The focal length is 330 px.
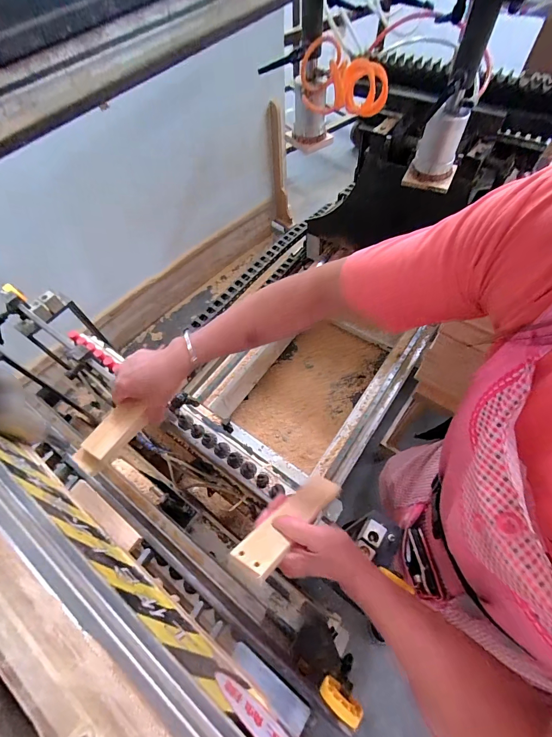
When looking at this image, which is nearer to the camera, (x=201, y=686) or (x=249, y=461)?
(x=201, y=686)

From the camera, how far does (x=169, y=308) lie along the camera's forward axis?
5.859 feet

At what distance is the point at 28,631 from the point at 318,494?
1.057 feet

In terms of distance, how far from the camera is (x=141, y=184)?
147.4 centimetres

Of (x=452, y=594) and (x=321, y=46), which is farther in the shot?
(x=321, y=46)

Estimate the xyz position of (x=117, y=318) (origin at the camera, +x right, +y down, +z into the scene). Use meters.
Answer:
(-0.765, -0.240, 1.588)

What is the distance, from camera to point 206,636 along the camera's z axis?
32.3cm

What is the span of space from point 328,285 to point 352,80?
1.946 ft

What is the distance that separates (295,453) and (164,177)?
1.37 m

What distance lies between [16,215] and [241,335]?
1450 millimetres

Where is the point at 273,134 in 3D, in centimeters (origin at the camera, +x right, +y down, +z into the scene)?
(-1.6, -127.4, 179.4)

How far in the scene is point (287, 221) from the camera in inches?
85.51

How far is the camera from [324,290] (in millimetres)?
404

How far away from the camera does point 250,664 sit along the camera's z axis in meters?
0.37

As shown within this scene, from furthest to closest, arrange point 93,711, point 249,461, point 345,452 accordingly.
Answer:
point 345,452 → point 249,461 → point 93,711

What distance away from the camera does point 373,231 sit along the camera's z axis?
1.45m

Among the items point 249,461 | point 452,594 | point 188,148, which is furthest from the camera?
point 188,148

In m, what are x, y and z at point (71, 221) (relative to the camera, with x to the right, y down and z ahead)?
(-0.924, -0.664, 1.485)

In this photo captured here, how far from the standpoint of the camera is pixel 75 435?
0.70 meters

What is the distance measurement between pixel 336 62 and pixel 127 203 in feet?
3.97

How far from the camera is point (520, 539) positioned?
0.685 feet

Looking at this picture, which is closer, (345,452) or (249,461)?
(249,461)

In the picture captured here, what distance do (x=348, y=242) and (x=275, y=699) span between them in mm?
1528
